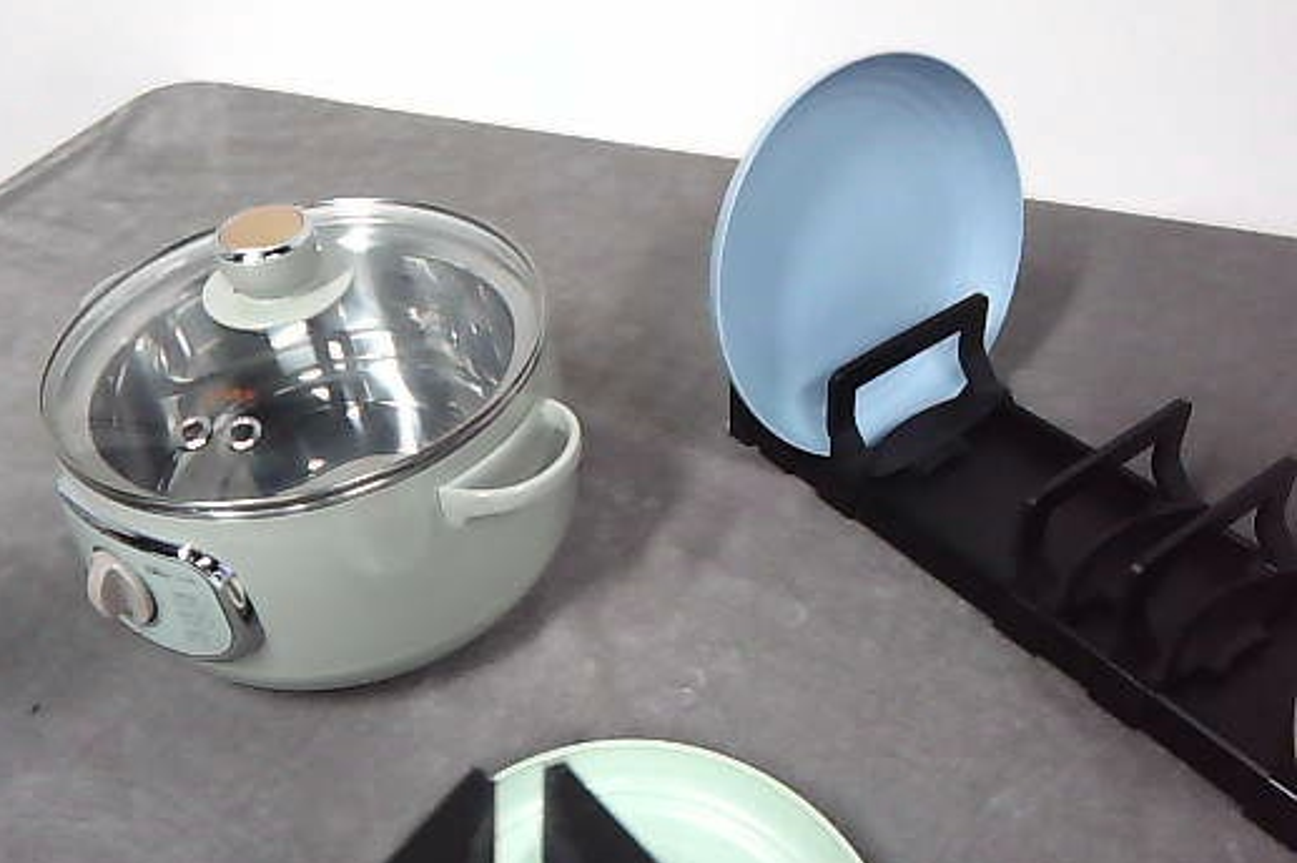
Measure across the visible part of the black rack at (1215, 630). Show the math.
Actual size ≈ 12.7 cm
Opposite edges: (1002, 631), (1172, 401)
Size in the image = √((1172 − 1002)² + (631 − 401)²) = 286 px
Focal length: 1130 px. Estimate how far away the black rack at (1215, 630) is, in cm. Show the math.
Distance = focal length × actual size / size in the image = 1130 × 12.7 / 286 = 50.2 cm
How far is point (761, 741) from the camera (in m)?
0.510
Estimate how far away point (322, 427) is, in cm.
55.6
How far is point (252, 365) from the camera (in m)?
0.555
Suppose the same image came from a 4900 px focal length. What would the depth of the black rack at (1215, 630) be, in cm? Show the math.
Distance = focal length × actual size / size in the image = 4900 × 12.7 / 286 = 217.6 cm
